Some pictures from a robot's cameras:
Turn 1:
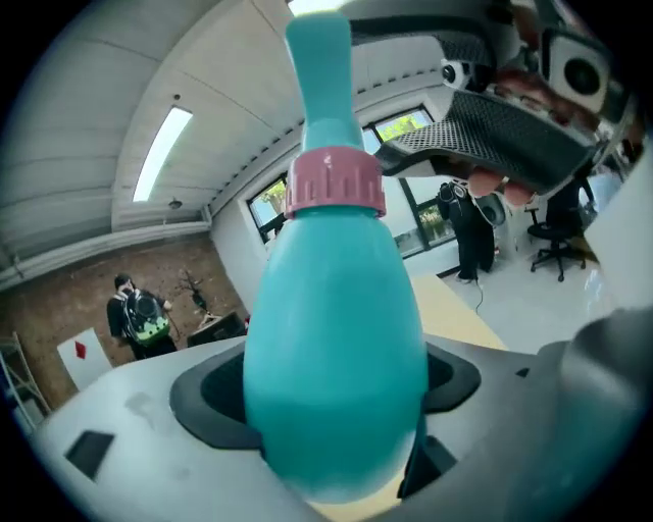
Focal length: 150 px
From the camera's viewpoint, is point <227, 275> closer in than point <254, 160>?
no
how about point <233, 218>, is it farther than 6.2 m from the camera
no
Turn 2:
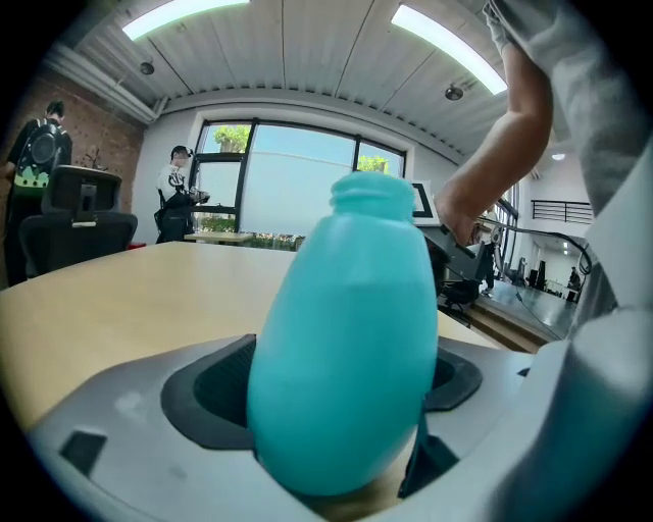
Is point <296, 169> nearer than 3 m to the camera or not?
yes
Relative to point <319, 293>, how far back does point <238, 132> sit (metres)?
approximately 1.71 m
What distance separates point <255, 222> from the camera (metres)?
approximately 2.19 m
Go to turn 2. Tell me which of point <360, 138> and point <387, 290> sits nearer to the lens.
point <387, 290>
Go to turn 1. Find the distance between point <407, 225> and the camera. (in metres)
approximately 2.20 m
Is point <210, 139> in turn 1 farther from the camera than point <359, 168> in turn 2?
no
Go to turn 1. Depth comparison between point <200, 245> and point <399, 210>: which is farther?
point <200, 245>
